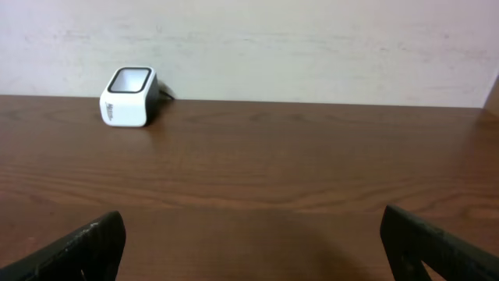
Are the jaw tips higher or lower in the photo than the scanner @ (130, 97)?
lower
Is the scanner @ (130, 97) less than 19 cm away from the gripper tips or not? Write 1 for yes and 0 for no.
0
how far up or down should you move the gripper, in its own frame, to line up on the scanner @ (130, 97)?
5.1 cm down
